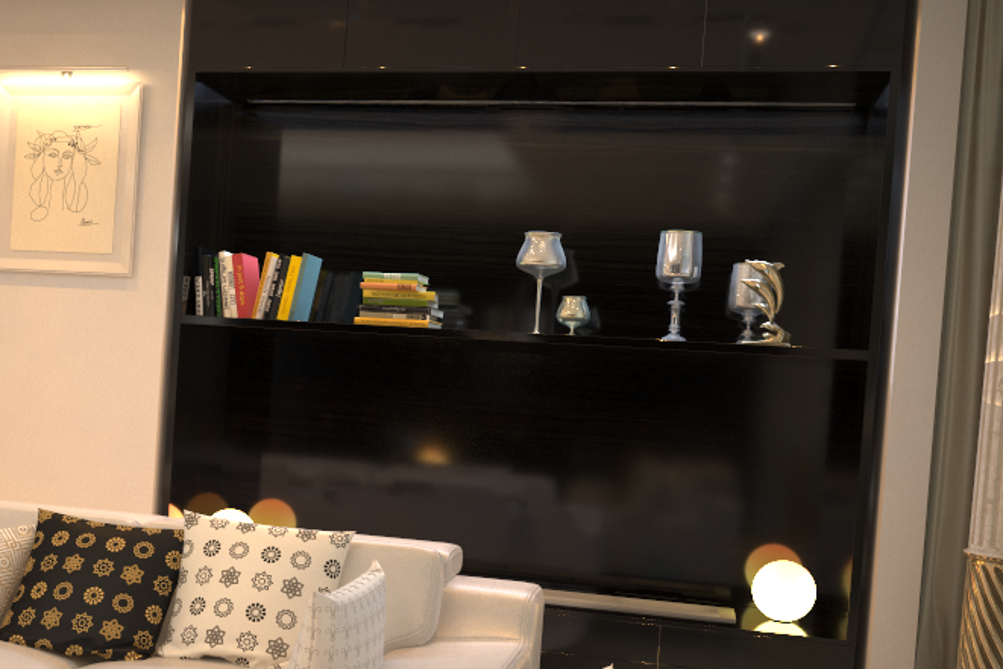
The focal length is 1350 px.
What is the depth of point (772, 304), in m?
4.560
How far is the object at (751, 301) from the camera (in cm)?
486.7
